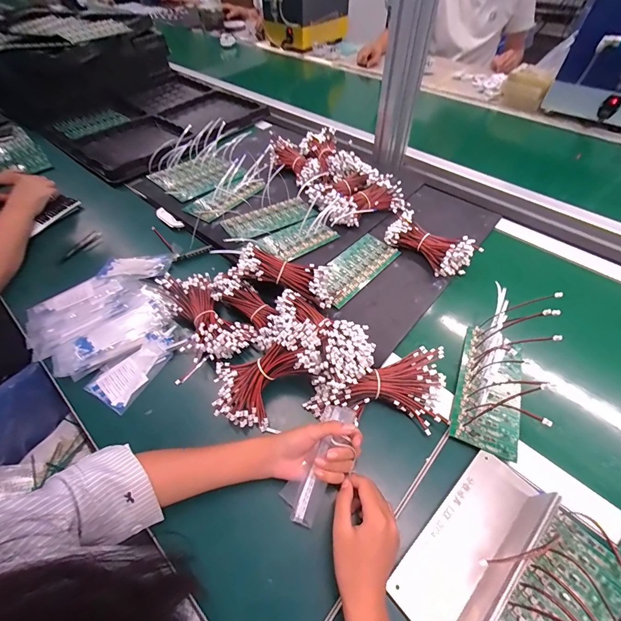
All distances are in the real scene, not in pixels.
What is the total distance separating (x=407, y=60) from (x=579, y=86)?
0.58 m

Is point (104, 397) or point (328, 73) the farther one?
point (328, 73)

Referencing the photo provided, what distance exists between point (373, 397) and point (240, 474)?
196mm

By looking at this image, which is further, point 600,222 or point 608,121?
point 608,121

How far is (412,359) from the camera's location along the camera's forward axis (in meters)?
0.44

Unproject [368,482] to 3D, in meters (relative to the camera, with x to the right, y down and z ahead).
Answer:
(0.065, 0.193, 0.351)

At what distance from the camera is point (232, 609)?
0.32m

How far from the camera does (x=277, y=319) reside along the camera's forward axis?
1.528 feet

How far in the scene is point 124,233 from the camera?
25.81 inches

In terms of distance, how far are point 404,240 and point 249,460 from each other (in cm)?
46.8

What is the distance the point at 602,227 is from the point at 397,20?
647mm

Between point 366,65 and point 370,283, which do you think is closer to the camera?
point 370,283

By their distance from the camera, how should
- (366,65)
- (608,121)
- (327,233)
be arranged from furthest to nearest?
(366,65) > (608,121) > (327,233)

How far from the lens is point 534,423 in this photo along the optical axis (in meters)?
0.45

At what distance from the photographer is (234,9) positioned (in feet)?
5.51

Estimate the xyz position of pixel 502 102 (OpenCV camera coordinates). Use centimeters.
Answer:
(61.7, -67.1, 100.6)

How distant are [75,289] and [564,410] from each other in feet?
2.67

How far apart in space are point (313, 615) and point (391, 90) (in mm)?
892

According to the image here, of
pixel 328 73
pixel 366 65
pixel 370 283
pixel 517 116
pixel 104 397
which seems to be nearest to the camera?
pixel 104 397

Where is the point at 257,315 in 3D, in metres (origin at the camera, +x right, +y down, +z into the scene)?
(-0.087, 0.009, 0.508)

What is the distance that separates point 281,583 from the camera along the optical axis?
0.34 metres

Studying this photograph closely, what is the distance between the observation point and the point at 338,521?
333 millimetres

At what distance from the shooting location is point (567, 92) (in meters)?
0.88
